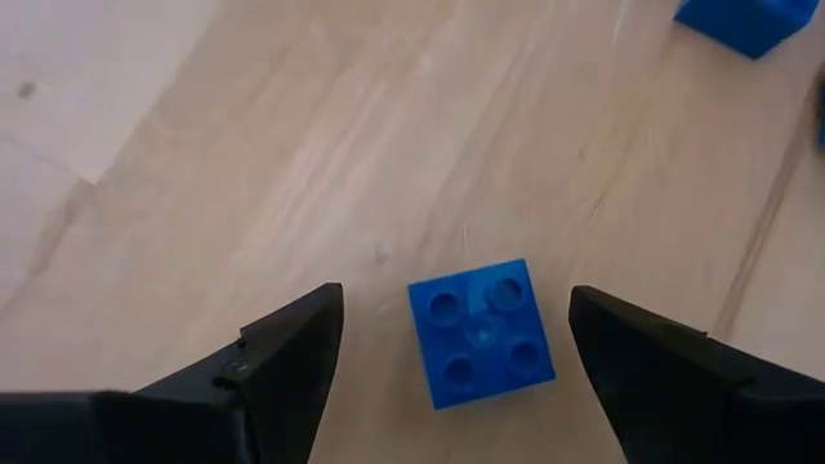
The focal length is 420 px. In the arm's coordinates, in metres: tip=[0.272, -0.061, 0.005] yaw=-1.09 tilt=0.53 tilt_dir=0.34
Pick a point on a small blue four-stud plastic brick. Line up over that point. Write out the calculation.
Small blue four-stud plastic brick: at (481, 331)
Spot straight below the gripper: (454, 308)
Offset right in the image ≈ 0.006 m
Offset up in the image ≈ -0.005 m
Image right, in the arm's axes = (cos(yaw), sin(yaw)) = (cos(-1.09), sin(-1.09)) = (0.462, -0.887)
Image up, in the arm's axes = (-sin(yaw), cos(yaw)) = (0.887, 0.462)
Move = offset right * image right + offset up * image up = 0.006 * (0.462, -0.887) + (-0.005) * (0.887, 0.462) = (-0.002, -0.008) m
Target = tip + move = (0.272, -0.061) + (-0.002, -0.008) = (0.270, -0.069) m
Length of the move = sqrt((-0.002)^2 + (-0.008)^2) = 0.008 m
Lined up already (within 0.02 m)? 0.008 < 0.02, so yes
